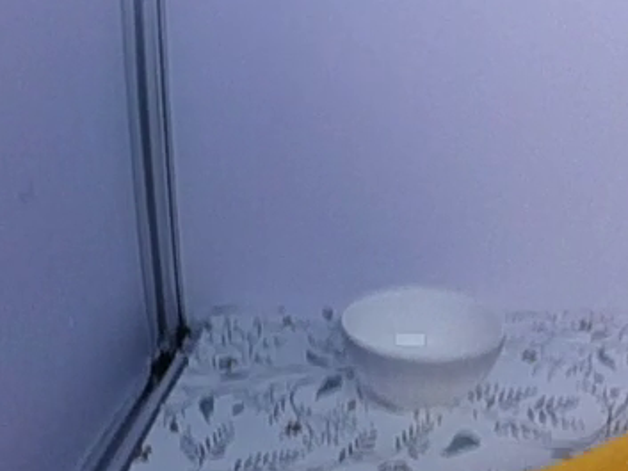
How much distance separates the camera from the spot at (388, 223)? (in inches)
22.5in, roughly.

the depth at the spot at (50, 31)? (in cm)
It's about 37.6cm away.

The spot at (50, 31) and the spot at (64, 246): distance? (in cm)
Roughly 15.5cm.

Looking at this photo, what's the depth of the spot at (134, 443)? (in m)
Looks like 0.446m.

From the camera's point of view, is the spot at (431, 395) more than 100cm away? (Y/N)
N

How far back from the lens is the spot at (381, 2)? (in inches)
Roughly 20.5in.

